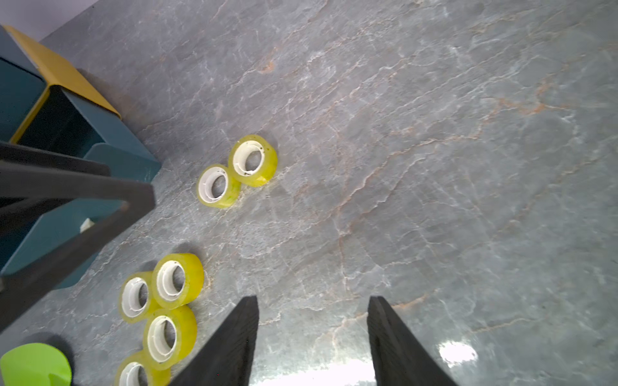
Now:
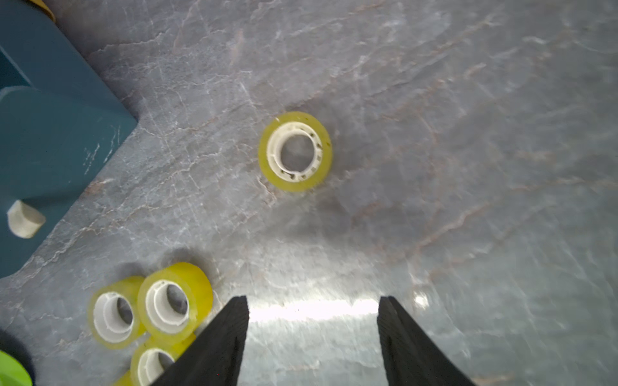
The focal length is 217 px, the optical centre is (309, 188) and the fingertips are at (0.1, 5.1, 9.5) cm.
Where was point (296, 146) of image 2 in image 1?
[255, 159]
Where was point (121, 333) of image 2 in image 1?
[139, 310]
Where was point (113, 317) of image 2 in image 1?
[135, 301]
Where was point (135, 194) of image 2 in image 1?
[157, 211]
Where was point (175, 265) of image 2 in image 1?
[178, 253]
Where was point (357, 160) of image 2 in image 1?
[292, 158]
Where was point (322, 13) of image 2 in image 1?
[265, 82]
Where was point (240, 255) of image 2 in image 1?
[222, 239]
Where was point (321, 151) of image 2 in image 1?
[264, 154]
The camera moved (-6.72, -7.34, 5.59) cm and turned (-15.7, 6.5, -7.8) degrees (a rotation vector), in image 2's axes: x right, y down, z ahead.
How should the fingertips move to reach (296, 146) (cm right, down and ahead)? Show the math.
Match in image 1: (255, 159)
Lens distortion: small
Without the rotation = (255, 159) rotated by (15.7, -6.5, 7.8) degrees = (231, 82)
Disparity in x = 231 - 296 = -65 px
Pixels from centre = 231 - 309 = -78 px
Depth = (focal length · move right - pixels from centre · move ahead) / disparity = (217 · (-6.72) - (-78) · 5.59) / (-65) = (-1458.24 - (-436.02)) / (-65) = -1022.22 / (-65) = 15.7 cm
Right of the camera ≈ -1.0 cm
Down from the camera ≈ -2.8 cm
Offset = (right, down, depth) - fingertips = (-1.0, -2.8, 15.7) - (0.1, 5.1, 9.5) = (-1.1, -7.9, 6.2) cm
Is that point where the fingertips would close? no
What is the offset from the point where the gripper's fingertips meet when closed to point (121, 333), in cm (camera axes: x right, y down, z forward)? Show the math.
Match in image 1: (139, 310)
Lens distortion: small
Without the rotation = (139, 310) rotated by (15.7, -6.5, 7.8) degrees = (104, 224)
Disparity in y = 224 - 333 = -109 px
Pixels from centre = 224 - 188 = 36 px
Depth = (focal length · move down - pixels from centre · move ahead) / disparity = (217 · (-7.34) - 36 · 5.59) / (-109) = (-1592.78 - 201.24) / (-109) = -1794.02 / (-109) = 16.5 cm
Right of the camera ≈ -14.4 cm
Down from the camera ≈ 10.4 cm
Offset = (right, down, depth) - fingertips = (-14.4, 10.4, 16.5) - (0.1, 5.1, 9.5) = (-14.5, 5.3, 7.0) cm
Is that point where the fingertips would close? no
